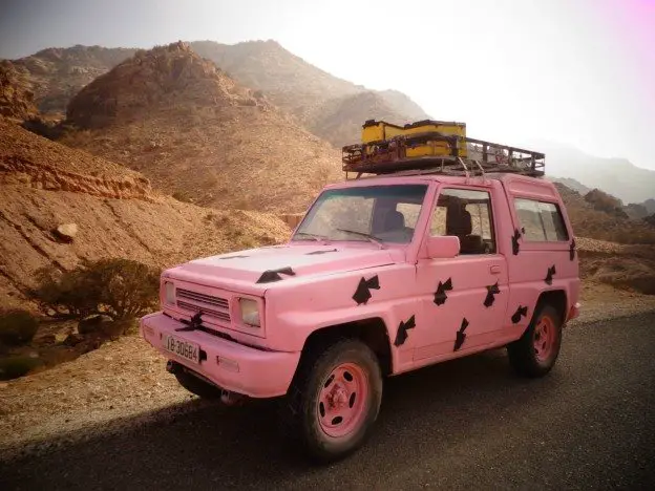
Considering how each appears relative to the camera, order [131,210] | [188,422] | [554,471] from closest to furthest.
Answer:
1. [554,471]
2. [188,422]
3. [131,210]

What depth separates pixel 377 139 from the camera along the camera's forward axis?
4749 mm

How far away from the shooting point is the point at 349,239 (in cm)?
362

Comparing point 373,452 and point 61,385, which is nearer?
point 373,452

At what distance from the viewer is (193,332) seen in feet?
9.60

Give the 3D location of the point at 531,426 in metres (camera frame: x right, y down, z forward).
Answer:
(1.72, 1.52, 3.37)

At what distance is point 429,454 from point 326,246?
1.85m

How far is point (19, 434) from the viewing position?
3.32 meters

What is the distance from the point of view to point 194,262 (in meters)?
3.42

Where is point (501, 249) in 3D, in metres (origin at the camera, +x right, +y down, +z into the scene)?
(1.72, 0.04, 3.96)

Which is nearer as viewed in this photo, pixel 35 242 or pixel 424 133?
pixel 424 133

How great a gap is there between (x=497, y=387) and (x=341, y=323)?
241 centimetres

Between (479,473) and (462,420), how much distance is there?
769 millimetres

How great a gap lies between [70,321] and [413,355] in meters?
8.29

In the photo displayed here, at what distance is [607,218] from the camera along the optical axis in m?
34.3

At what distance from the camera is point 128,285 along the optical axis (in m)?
8.25

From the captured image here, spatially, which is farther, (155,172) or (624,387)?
(155,172)

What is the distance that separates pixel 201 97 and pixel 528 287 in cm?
3673

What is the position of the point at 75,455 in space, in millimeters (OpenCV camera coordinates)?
(-1832, 1527, 2909)

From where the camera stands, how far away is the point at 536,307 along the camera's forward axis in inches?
173

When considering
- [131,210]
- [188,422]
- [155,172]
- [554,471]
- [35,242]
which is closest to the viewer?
[554,471]

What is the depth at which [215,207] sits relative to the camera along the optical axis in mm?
22680

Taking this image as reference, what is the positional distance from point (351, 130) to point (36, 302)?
4991 centimetres
